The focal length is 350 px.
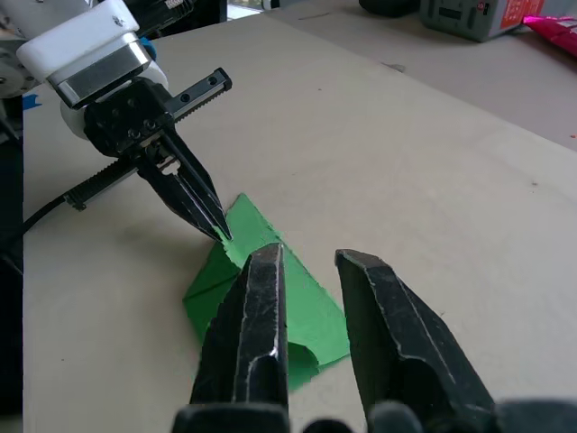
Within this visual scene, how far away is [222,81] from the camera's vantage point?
20.3cm

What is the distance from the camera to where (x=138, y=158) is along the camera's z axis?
8.14 inches

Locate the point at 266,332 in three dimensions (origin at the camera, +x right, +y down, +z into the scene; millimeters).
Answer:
(-4, 21, 61)

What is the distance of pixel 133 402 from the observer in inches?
6.20

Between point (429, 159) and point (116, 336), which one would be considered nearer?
point (116, 336)

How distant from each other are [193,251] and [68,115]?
102 mm

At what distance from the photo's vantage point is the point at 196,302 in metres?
0.191

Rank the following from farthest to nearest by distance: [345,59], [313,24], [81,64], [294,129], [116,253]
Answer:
[313,24] → [345,59] → [294,129] → [116,253] → [81,64]

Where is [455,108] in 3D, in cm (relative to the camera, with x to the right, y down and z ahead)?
(14.3, -9.0, 30.4)

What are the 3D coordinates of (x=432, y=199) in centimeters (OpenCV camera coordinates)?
(9.2, -0.9, 22.7)

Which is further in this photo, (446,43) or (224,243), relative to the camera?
(446,43)

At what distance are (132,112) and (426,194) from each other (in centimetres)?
18.3

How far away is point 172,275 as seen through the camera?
20.8 cm

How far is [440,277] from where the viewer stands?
0.184 meters

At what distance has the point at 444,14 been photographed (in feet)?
1.398

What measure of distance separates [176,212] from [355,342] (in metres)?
0.163

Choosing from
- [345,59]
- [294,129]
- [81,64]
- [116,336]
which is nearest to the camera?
[81,64]

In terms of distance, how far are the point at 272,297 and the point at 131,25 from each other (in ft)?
0.430

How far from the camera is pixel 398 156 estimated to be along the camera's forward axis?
264mm

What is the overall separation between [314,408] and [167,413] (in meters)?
0.064

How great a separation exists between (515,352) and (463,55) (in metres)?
0.341

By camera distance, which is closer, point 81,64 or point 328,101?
point 81,64

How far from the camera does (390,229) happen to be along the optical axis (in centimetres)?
21.3
